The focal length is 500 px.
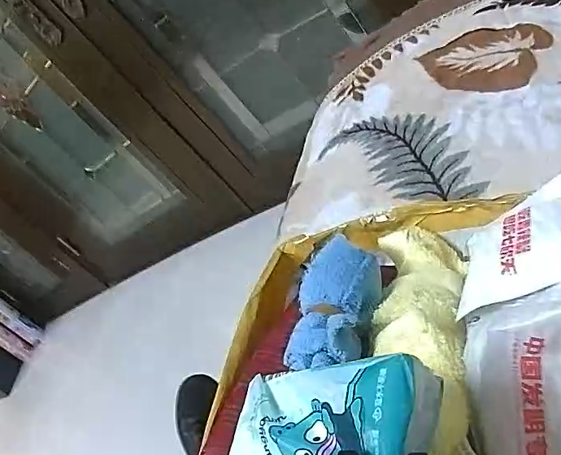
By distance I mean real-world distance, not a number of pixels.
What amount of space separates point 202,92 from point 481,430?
1232 mm

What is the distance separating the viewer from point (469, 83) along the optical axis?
392 millimetres

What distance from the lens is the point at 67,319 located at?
2131 millimetres

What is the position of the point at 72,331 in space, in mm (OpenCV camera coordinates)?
(-905, 397, 1994)

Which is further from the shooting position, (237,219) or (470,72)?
(237,219)

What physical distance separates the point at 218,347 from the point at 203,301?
22.3cm

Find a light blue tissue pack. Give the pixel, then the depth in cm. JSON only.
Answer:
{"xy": [323, 438], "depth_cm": 12.6}

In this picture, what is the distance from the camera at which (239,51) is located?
46.15 inches

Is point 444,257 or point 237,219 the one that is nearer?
point 444,257

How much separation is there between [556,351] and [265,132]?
47.61 inches

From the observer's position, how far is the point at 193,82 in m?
1.261

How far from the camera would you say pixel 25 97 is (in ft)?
4.564

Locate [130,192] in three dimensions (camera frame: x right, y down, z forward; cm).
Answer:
(-49.1, -13.0, 159.5)

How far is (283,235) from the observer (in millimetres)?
438

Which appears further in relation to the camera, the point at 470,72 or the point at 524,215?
the point at 470,72

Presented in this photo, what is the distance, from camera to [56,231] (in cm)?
182.9

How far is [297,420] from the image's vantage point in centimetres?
13.7

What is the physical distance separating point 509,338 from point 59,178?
1700 mm
